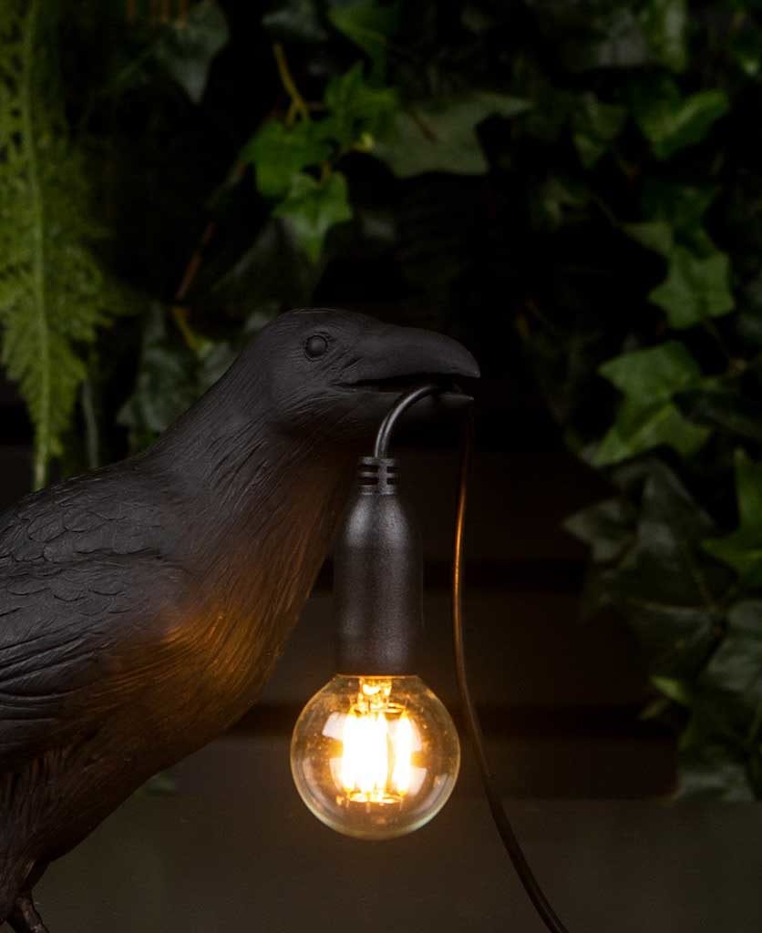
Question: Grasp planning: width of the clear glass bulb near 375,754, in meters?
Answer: 0.046

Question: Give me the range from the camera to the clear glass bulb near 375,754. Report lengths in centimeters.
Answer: 52.7

